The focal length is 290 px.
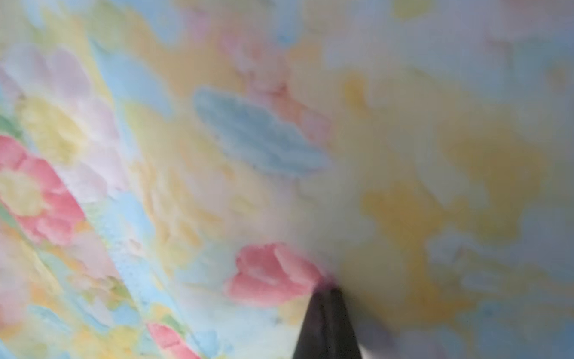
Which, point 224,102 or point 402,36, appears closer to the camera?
point 402,36

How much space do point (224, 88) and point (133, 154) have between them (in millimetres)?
40

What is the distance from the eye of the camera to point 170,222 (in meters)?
0.10

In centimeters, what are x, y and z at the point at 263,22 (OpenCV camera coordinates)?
(-0.5, -3.5, 6.6)

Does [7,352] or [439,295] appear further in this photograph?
[7,352]

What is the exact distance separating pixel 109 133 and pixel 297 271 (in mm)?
71

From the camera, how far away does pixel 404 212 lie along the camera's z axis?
7.1cm

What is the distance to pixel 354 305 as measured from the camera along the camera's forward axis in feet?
0.28

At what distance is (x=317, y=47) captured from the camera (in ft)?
0.21

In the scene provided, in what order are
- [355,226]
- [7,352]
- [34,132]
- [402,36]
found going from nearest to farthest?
1. [402,36]
2. [355,226]
3. [34,132]
4. [7,352]

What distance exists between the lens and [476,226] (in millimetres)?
65

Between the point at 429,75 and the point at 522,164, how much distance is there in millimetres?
27

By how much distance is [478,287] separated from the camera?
71mm

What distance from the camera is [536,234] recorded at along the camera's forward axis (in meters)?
0.06

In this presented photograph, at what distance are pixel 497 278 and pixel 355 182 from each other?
0.134 ft

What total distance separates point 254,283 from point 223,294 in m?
0.01

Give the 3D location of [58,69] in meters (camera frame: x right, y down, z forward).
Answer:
(-0.069, -0.031, 0.093)

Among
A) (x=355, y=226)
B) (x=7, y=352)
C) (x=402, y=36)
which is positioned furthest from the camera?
(x=7, y=352)

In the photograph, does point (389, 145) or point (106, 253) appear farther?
point (106, 253)

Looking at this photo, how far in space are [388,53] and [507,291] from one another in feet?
0.20

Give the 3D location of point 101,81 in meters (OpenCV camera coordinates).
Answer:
(-0.054, -0.027, 0.089)

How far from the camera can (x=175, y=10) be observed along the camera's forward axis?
7.2cm

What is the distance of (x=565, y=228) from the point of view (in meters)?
0.06
